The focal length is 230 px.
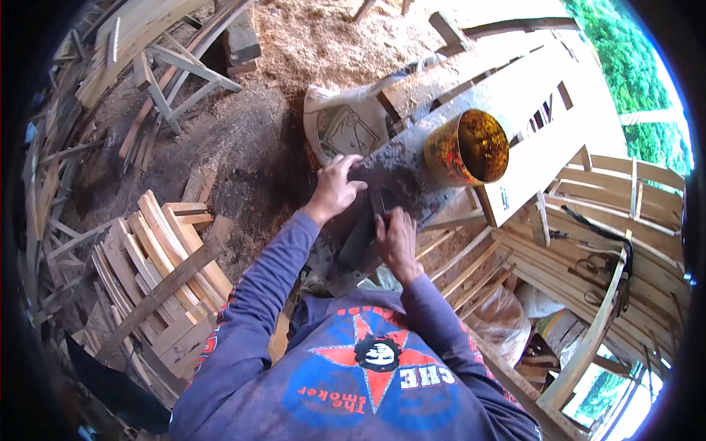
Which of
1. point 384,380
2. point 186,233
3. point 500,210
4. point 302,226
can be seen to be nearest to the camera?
point 384,380

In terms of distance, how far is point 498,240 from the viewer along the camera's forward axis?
148.2cm

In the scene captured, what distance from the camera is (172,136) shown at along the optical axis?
1.03 meters

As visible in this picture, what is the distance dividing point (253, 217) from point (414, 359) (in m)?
1.24

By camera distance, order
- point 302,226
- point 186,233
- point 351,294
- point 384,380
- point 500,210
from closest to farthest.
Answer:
point 384,380
point 302,226
point 351,294
point 500,210
point 186,233

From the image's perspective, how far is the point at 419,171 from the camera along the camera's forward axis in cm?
53.4

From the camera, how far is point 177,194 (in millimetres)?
1105

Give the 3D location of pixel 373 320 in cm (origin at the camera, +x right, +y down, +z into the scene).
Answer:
(3.4, 17.5, 39.1)

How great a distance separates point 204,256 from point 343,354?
65.9 cm

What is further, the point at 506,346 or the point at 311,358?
the point at 506,346

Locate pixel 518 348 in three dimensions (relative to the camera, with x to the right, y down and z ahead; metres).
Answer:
(1.403, 1.058, 1.351)

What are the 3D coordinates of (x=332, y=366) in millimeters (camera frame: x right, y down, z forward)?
(-31, 190, 261)

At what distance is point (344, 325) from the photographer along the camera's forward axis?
353 millimetres

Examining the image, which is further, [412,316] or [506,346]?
[506,346]

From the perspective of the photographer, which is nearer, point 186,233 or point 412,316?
point 412,316

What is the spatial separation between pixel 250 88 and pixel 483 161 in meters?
1.40

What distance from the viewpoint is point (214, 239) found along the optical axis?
68.2 centimetres

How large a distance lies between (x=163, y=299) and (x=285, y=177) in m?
0.96

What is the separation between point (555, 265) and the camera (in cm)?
101.0

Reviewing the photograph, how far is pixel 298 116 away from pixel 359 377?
136.4 cm

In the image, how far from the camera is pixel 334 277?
516 mm

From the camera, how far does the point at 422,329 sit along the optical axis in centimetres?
37.9

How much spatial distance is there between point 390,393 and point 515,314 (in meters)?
1.84
